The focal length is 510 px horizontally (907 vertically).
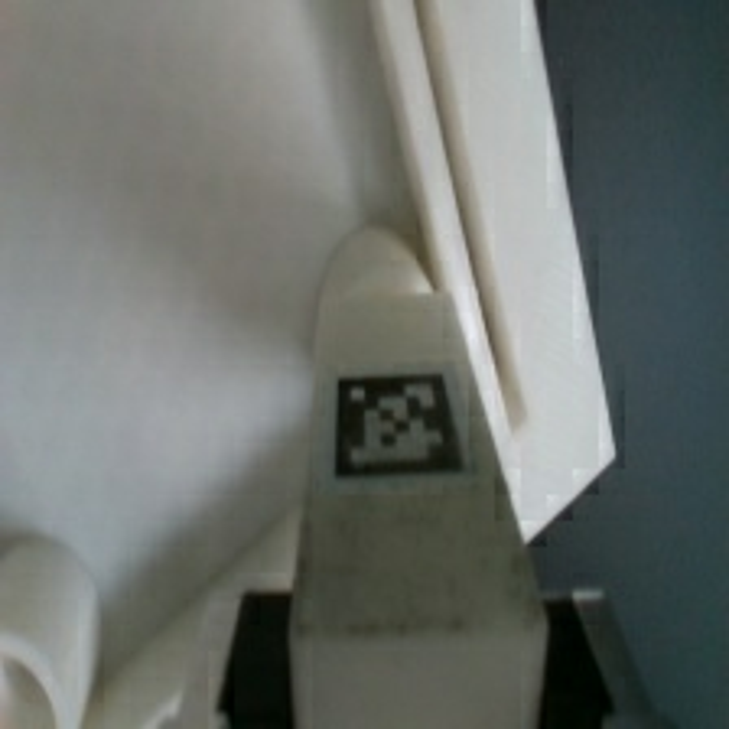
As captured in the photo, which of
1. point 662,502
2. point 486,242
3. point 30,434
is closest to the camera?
point 486,242

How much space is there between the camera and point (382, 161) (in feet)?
0.47

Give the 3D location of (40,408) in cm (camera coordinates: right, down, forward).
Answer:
(-9.3, 0.8, 14.6)

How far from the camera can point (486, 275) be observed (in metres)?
0.13

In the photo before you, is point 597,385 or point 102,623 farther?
point 102,623

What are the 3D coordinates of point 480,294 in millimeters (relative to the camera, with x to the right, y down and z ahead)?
(27, -9, 128)

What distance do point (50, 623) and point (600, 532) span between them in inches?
6.84

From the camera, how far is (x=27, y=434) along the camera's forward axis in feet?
0.48

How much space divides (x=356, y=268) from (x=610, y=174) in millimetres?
80

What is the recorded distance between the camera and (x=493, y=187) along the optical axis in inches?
4.79

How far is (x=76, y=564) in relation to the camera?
155 millimetres

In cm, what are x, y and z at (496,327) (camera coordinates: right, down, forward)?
(3.2, -0.4, 12.9)

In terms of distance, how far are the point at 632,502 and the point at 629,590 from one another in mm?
20

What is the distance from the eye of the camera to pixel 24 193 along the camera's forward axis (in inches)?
5.33

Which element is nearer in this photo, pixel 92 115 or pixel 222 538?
pixel 92 115

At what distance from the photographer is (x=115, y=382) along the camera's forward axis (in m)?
0.15

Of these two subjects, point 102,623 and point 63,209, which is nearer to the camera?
point 63,209

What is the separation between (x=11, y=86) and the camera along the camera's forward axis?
0.13m

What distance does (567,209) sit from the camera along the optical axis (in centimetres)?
12.5

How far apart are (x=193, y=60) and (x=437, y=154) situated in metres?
0.07

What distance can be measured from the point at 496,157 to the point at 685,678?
0.15 metres

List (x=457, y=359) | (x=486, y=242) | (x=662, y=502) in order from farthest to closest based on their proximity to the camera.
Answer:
(x=662, y=502)
(x=486, y=242)
(x=457, y=359)

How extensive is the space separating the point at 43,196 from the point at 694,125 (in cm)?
18.6
